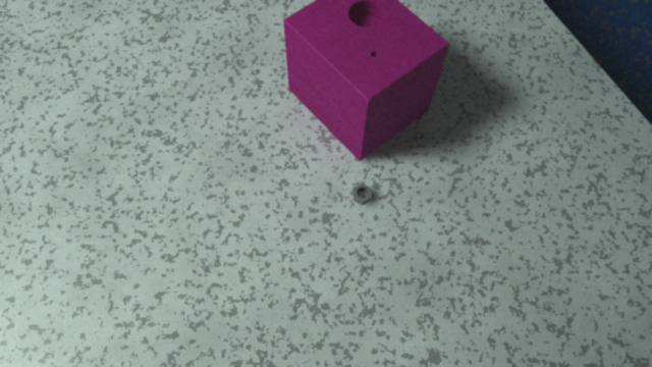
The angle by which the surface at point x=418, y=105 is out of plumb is 0°.
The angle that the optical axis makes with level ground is 63°.
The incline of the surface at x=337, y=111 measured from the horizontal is 90°.
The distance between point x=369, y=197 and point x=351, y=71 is 9 cm.
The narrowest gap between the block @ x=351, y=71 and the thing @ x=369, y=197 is 2 cm.
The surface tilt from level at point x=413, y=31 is 0°.
